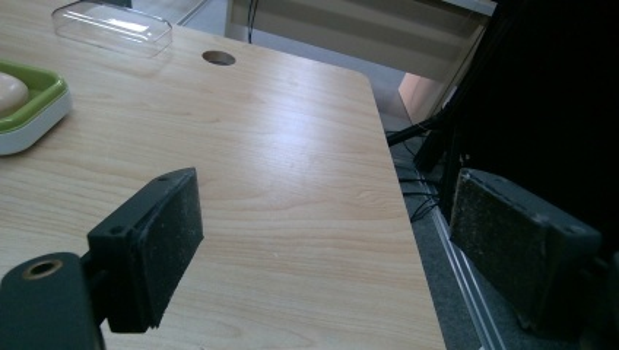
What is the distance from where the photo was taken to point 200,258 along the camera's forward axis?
22.8 cm

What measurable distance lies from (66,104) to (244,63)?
0.250 metres

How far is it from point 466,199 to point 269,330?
0.163 metres

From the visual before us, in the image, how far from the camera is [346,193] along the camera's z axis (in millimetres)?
318

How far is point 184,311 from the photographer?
0.653 feet

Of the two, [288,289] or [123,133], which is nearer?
[288,289]

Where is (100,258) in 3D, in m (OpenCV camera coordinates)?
(-0.042, 0.017, 0.063)

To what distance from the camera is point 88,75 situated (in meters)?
0.363

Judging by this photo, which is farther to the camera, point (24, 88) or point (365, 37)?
point (365, 37)

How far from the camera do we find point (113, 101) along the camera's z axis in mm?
338

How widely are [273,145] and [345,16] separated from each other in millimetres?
1144

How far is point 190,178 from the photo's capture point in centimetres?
8.9

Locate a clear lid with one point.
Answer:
[113,26]

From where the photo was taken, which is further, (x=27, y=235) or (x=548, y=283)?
(x=27, y=235)

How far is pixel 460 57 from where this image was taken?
1362 millimetres

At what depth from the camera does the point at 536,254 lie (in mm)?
70

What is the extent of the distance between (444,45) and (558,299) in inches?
58.51

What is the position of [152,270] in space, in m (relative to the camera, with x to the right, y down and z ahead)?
(-0.034, 0.021, 0.068)
